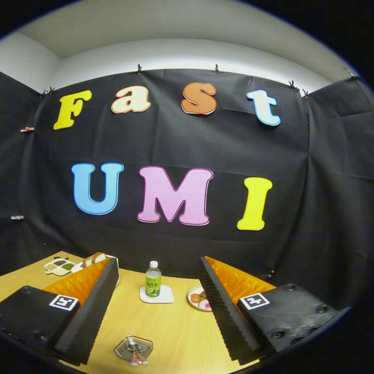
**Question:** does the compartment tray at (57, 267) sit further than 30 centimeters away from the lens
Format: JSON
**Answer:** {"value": true}

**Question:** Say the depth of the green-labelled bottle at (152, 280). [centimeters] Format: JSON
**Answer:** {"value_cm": 55.0}

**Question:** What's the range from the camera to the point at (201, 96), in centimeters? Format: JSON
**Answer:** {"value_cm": 80.0}

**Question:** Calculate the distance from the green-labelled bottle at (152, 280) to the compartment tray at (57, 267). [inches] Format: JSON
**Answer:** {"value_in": 22.1}

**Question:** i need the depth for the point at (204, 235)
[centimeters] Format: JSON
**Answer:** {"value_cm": 83.0}

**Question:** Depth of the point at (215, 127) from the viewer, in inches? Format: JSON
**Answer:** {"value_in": 31.7}

